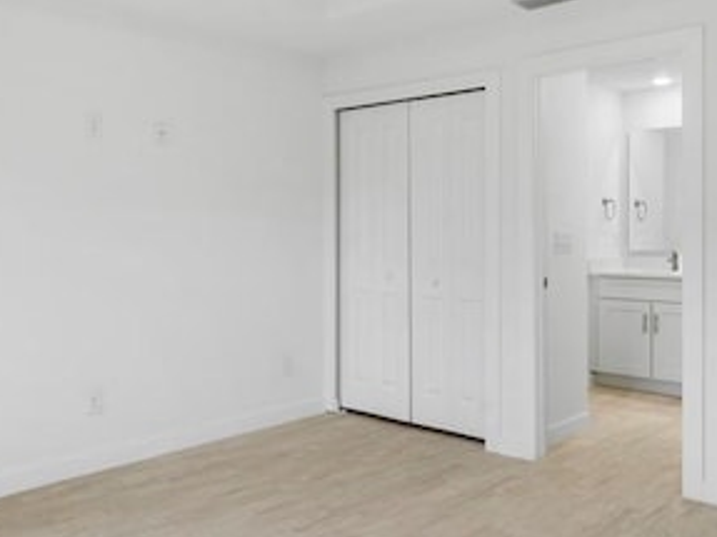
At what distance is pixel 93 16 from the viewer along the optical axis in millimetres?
4139

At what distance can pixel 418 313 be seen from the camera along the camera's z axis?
515 cm

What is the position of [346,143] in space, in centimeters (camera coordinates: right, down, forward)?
(-9, -92, 552)

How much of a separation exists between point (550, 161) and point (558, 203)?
1.07 feet

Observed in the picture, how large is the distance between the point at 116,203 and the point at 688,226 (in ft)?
10.1

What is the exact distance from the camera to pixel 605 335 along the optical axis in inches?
252

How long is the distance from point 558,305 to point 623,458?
970mm

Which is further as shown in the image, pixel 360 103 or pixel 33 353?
pixel 360 103

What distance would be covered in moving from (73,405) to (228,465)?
919 millimetres

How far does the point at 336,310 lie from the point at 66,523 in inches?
99.3

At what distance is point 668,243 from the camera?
693 centimetres

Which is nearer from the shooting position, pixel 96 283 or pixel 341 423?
pixel 96 283

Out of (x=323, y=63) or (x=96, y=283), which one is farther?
(x=323, y=63)

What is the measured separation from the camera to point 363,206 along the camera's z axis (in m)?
5.43

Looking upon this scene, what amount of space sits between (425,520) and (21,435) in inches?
83.3

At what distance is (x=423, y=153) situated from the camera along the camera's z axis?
16.5ft

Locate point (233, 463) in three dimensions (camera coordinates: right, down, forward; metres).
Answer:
(-0.72, 1.11, 4.42)

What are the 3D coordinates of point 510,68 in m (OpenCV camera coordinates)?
(0.90, -1.19, 4.47)

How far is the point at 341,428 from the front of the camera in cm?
519

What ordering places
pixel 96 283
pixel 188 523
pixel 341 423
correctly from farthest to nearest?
pixel 341 423 → pixel 96 283 → pixel 188 523

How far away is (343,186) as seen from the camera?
5560mm

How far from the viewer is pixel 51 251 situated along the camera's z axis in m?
4.05

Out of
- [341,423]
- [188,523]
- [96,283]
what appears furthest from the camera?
[341,423]
